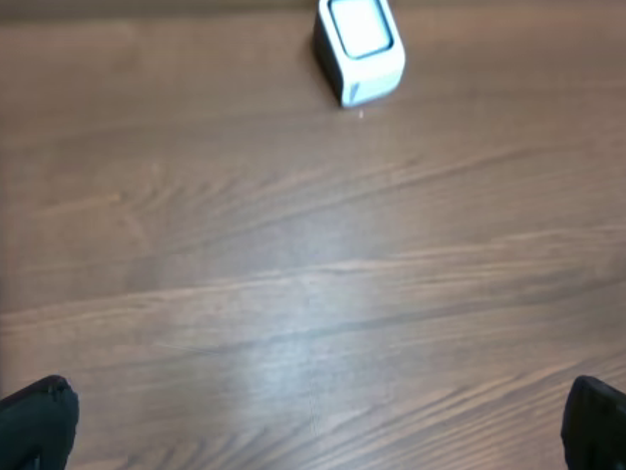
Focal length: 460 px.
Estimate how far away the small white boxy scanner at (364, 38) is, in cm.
57.1
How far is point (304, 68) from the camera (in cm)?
62.6
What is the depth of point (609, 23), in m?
0.732
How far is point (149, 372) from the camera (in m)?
0.481
